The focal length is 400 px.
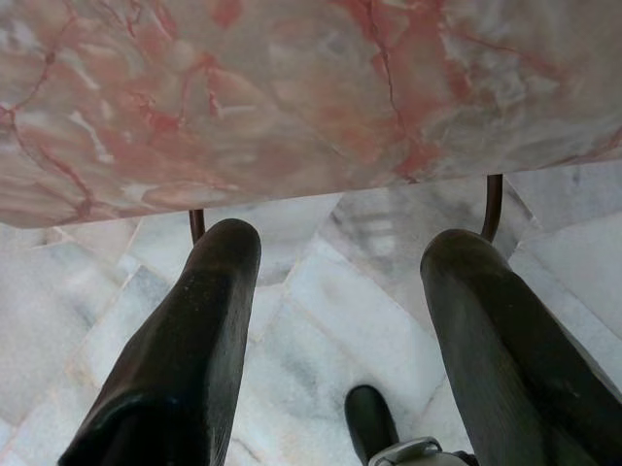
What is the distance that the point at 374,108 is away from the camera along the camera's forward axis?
34.0 cm

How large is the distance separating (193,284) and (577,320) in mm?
755

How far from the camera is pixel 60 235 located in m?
0.761

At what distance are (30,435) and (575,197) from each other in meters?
1.038

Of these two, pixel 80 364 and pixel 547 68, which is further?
pixel 80 364

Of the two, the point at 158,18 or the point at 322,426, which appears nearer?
the point at 158,18

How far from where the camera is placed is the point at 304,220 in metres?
0.728

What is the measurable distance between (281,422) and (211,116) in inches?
19.94

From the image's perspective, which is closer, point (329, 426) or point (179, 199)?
point (179, 199)

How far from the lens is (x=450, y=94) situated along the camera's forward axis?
0.333 metres

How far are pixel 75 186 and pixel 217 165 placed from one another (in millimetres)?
154

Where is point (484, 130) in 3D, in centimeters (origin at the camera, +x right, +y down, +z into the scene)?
(17.2, -10.4, 39.0)

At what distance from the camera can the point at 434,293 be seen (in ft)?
0.317

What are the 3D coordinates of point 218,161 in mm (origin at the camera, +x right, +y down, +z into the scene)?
(-94, -73, 393)

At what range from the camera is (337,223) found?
722mm

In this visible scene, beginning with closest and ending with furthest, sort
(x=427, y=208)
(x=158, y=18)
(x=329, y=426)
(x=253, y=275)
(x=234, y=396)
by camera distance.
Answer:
(x=234, y=396) → (x=253, y=275) → (x=158, y=18) → (x=329, y=426) → (x=427, y=208)

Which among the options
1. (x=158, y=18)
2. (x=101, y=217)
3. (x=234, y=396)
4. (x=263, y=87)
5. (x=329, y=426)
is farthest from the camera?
(x=329, y=426)

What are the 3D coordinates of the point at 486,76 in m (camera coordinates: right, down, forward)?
(0.142, -0.129, 0.316)

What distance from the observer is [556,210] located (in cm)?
70.6

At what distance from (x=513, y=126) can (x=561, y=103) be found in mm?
44

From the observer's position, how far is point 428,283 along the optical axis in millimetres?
101

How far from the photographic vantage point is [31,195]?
1.377ft

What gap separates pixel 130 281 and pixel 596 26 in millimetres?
735
